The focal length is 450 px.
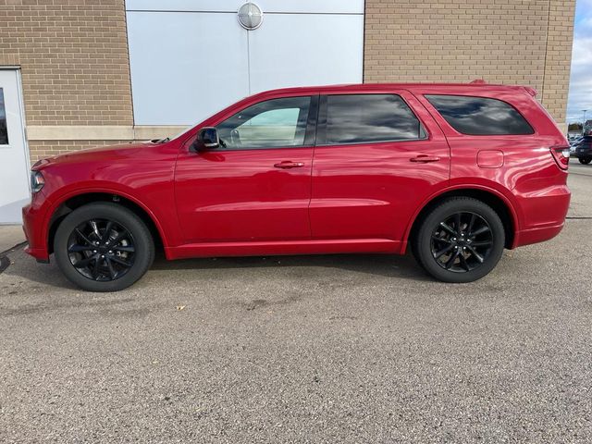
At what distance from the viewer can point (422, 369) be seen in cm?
280

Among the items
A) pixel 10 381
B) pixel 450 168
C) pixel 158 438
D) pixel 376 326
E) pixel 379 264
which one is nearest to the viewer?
pixel 158 438

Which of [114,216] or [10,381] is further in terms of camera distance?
[114,216]

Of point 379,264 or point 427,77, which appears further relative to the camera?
point 427,77

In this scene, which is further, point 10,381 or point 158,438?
point 10,381

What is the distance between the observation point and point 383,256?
5172mm

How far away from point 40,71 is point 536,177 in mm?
7331

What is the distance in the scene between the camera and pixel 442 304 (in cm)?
380

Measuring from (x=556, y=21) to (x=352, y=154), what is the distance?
6093 mm

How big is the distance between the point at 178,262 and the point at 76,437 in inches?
114

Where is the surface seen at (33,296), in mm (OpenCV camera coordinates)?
(-2386, 678, 4109)

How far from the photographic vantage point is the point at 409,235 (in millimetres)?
4285

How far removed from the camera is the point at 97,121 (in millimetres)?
7469

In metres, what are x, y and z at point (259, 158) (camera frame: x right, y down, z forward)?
(-0.32, -0.55, 3.94)

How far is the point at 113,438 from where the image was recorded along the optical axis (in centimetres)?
220

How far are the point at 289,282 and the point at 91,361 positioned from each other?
194 cm

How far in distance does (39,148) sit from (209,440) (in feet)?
22.6

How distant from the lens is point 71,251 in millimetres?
4023

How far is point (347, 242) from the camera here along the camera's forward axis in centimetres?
417

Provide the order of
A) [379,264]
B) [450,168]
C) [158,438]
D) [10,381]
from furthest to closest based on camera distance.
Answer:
[379,264]
[450,168]
[10,381]
[158,438]

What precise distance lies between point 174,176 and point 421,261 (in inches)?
93.9

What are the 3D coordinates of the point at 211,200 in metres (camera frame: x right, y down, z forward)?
(-0.74, -0.19, 3.96)

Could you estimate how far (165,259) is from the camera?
5121mm
